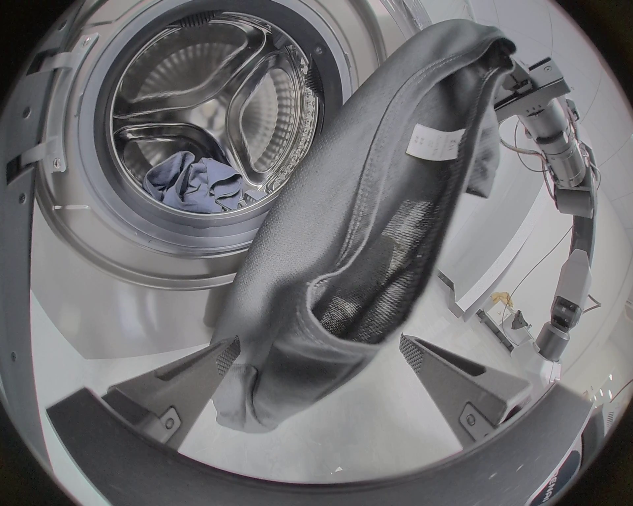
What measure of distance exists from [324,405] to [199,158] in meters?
0.71

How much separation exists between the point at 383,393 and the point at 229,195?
2.413ft

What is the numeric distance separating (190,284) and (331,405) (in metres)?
0.45

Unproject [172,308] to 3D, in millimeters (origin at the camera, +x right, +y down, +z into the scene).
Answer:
(-237, 94, 225)

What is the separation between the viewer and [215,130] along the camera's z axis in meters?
0.32

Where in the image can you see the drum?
[197, 85]

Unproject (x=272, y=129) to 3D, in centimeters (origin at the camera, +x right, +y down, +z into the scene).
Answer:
(-12.4, -35.0, 41.9)

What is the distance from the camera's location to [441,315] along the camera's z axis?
4.118 ft

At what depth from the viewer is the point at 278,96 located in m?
0.35

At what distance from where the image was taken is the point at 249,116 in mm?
344

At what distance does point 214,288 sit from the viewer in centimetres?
25.8

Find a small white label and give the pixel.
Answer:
(433, 142)

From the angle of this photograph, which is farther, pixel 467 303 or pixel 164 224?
pixel 467 303

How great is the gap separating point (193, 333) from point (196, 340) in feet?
0.12

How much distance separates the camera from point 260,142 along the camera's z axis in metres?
0.42

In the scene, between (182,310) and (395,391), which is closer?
(182,310)

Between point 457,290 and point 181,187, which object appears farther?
point 457,290

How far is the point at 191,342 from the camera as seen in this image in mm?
309

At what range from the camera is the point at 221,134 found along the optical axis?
1.082 ft
